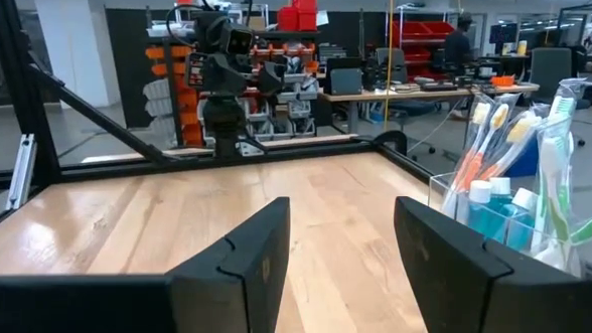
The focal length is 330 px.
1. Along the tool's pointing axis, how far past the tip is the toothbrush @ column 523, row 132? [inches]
approx. 10 inches
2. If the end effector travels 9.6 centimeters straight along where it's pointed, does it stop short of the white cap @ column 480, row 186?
yes
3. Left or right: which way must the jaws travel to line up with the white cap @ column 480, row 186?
right
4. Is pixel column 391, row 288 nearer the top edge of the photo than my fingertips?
no
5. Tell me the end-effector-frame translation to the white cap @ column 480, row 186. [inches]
7 inches right; 4 inches down; 9 inches forward
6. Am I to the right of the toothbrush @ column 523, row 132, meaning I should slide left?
no
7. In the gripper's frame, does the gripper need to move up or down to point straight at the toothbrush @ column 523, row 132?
down
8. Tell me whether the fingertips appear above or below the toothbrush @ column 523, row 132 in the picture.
below
